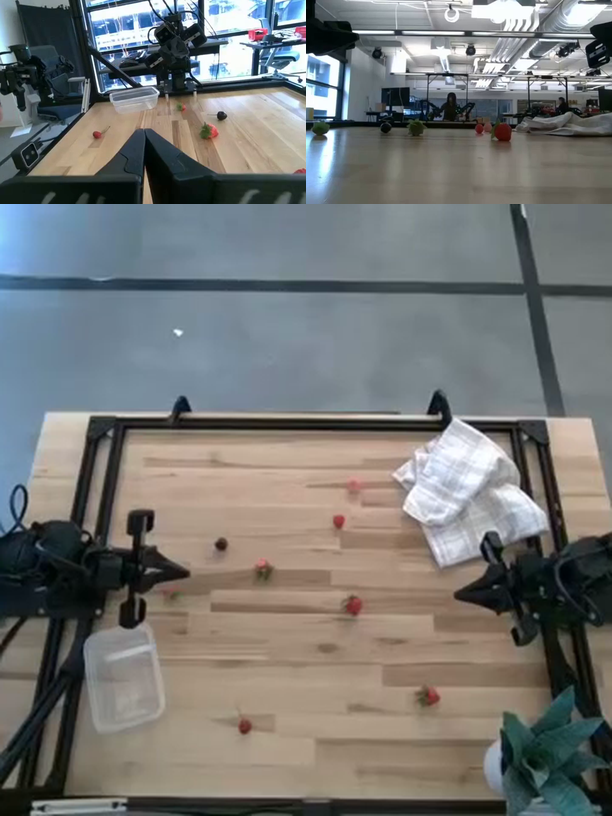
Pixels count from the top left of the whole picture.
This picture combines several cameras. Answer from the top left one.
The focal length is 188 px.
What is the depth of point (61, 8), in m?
2.40
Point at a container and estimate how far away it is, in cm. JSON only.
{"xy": [134, 99], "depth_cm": 63.3}
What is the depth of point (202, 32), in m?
0.54
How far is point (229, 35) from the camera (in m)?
2.88
